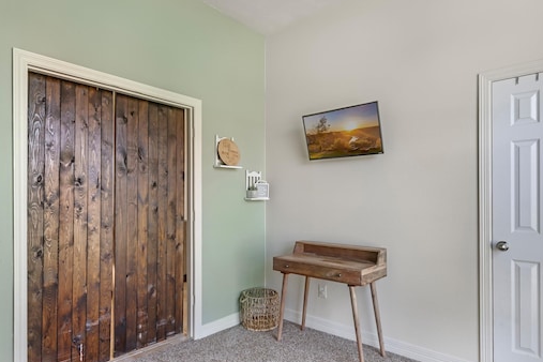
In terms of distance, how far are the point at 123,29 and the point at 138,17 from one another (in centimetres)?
16

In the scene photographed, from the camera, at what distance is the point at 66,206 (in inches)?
87.8

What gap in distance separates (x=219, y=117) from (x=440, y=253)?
2147 millimetres

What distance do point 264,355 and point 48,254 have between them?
1665 millimetres

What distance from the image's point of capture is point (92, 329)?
233 centimetres

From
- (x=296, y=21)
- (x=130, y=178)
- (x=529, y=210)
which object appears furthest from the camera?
(x=296, y=21)

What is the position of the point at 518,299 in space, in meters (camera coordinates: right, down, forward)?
(1.56, 0.75, 2.09)

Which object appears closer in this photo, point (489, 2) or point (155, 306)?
point (489, 2)

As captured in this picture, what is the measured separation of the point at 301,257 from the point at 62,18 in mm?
2357

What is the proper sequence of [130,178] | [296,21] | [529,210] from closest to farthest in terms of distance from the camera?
[529,210] → [130,178] → [296,21]

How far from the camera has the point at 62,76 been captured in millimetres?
2185

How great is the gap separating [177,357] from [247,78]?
101 inches

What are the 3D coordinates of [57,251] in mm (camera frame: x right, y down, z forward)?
(-1393, 458, 2178)

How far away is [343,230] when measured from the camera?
2915 millimetres

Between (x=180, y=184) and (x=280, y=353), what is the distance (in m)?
1.59

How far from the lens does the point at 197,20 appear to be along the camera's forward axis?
297 cm

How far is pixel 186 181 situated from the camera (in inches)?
115

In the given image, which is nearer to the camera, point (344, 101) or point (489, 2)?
point (489, 2)

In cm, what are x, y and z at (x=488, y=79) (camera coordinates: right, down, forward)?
(142, -66, 223)

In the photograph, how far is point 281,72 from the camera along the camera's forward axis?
11.3 feet

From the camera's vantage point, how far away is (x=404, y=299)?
8.35 feet

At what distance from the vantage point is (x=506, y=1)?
2.19 metres

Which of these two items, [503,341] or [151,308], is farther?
[151,308]
